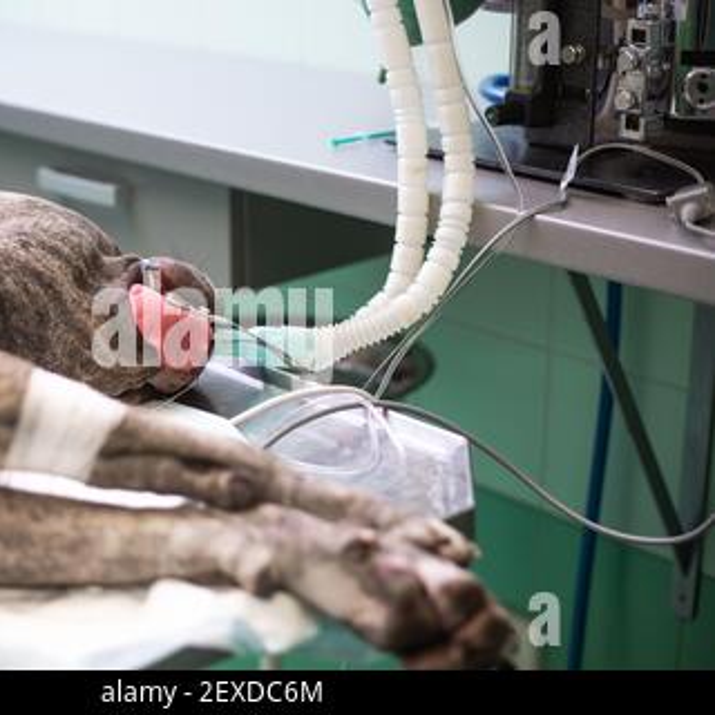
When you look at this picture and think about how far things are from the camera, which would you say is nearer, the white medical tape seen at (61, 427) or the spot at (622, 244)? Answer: The white medical tape seen at (61, 427) is nearer.
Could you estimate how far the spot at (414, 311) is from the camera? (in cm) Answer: Roughly 209.7 centimeters.
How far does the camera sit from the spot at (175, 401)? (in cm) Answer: I'd say 189.2 centimeters.
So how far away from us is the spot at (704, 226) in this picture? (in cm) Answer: 214.5 centimeters from the camera.
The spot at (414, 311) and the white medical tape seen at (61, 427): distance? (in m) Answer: Around 0.683 meters.
